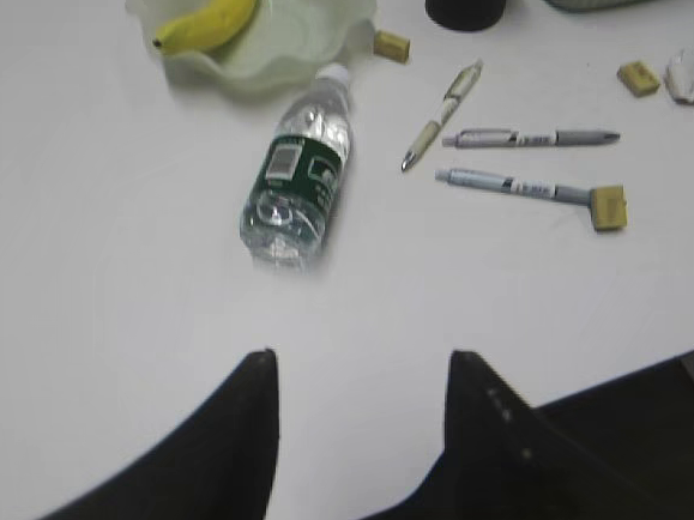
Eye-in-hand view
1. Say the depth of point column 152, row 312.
0.418 metres
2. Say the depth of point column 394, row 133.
0.497 metres
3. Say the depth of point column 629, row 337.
0.407 metres
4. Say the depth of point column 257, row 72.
0.473 metres
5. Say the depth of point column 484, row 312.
0.416 metres
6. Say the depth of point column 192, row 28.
0.482 metres
